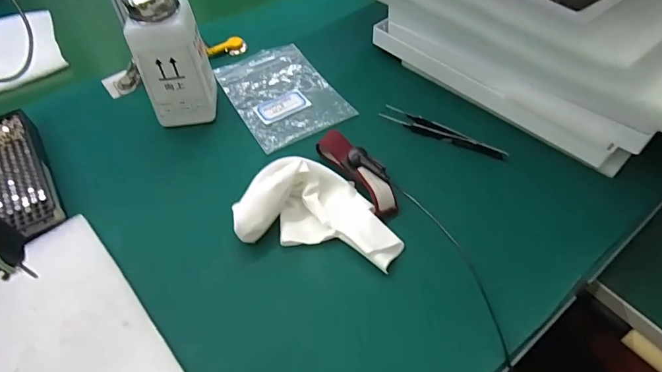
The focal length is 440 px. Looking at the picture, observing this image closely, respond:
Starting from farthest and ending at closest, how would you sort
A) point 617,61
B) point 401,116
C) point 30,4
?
point 30,4, point 401,116, point 617,61

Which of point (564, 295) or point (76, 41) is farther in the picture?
point (76, 41)

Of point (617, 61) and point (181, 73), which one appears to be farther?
point (181, 73)

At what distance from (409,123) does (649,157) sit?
0.191 meters

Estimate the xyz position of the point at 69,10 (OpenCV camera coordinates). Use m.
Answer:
(-0.437, -0.294, 0.719)

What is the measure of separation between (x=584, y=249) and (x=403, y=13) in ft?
0.856

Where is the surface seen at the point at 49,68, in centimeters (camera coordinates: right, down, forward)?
(-31.0, -12.9, 47.5)

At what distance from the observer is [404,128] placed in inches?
15.52

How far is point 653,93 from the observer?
27.4 cm

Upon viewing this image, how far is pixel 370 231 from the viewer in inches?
12.61

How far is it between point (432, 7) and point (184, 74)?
222 mm

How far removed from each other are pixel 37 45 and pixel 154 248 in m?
0.336

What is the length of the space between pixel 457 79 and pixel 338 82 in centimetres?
11.5

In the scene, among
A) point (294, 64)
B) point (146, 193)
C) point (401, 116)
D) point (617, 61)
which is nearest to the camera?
point (617, 61)

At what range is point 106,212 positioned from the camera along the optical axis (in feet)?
1.123

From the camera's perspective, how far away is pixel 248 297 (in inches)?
11.86

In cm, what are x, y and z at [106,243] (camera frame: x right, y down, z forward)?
(-16.8, 4.3, 32.5)

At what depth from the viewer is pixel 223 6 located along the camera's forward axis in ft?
3.032

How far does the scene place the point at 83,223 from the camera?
338 millimetres

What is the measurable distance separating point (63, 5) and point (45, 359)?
0.656 metres

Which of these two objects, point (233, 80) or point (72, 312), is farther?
point (233, 80)

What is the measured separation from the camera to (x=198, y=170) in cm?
37.7

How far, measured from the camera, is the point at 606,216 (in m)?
0.336
